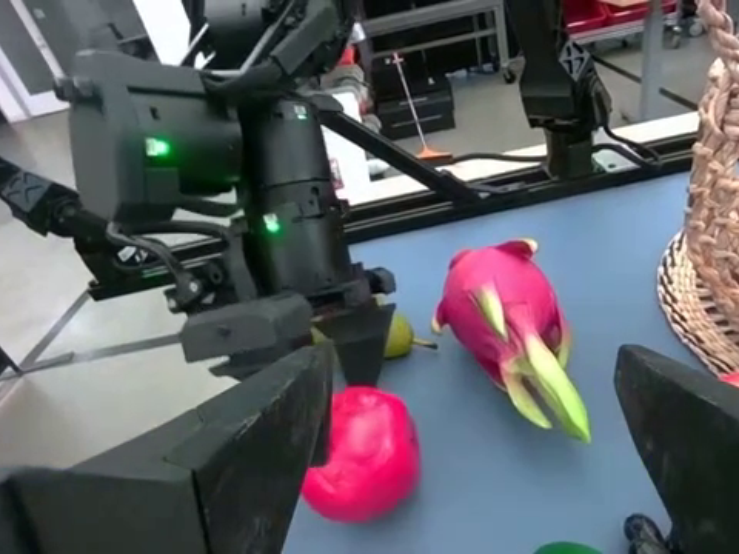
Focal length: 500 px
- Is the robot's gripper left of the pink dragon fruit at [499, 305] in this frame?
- Yes
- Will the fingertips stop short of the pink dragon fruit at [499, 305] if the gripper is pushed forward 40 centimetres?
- No
